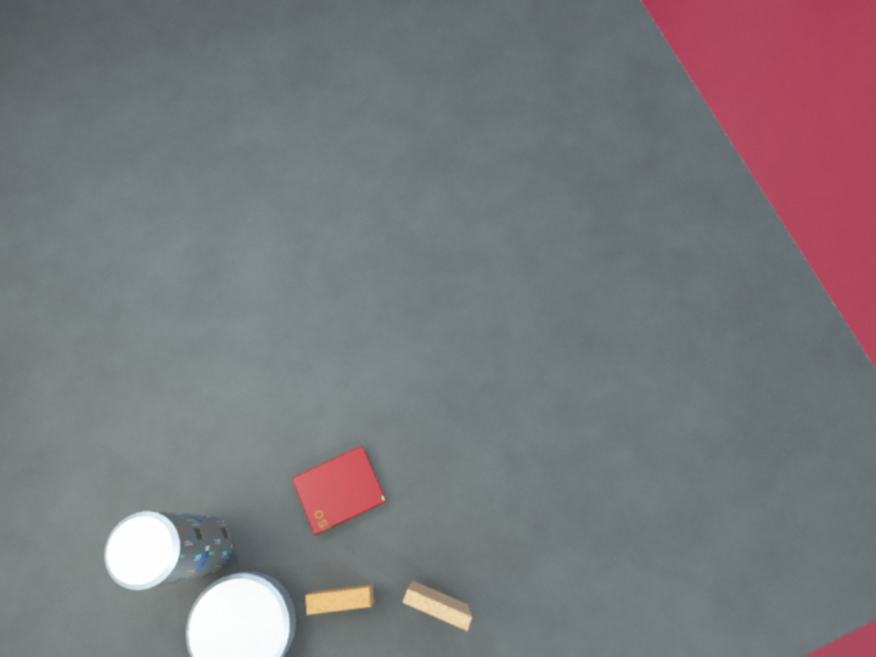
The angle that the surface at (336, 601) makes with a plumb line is 90 deg.
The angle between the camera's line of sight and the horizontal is 73 deg.
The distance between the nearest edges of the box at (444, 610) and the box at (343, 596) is 1.2 inches.
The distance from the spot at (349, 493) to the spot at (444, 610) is 5.7 inches.
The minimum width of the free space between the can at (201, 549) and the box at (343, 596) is 3.2 inches.
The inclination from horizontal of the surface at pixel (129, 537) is 0 deg.
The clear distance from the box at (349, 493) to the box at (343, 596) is 1.8 inches.
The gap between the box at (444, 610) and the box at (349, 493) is 2.8 inches.
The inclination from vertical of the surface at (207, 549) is 0 deg.
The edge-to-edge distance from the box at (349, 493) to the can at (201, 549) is 2.7 inches.
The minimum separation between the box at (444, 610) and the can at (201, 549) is 6.4 inches.
